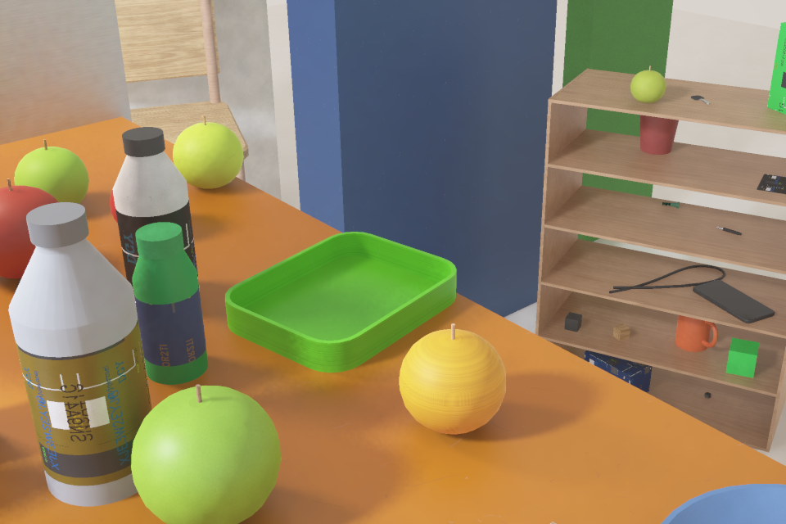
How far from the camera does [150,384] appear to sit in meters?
0.68

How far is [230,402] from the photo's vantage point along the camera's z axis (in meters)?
0.53

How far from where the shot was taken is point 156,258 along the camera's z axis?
0.64 metres

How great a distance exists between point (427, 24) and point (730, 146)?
6.408 feet

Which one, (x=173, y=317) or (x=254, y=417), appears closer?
(x=254, y=417)

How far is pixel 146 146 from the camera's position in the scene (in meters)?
0.72

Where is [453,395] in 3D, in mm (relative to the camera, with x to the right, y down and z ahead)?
(36, 80, 584)

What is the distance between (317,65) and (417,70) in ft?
0.71

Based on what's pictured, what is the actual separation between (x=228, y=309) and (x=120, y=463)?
191mm

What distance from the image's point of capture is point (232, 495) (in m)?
0.51

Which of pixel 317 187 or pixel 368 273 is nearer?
pixel 368 273

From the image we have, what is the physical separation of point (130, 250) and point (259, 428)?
27.2 centimetres

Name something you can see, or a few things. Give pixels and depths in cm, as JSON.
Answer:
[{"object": "tray", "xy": [341, 300], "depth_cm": 77.1}]

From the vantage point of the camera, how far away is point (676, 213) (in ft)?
6.76

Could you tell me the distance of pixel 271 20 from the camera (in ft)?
18.03

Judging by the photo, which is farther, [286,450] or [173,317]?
[173,317]

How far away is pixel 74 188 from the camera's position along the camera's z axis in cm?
91.7

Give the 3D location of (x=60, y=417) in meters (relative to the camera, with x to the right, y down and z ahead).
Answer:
(-0.182, 0.085, 0.537)
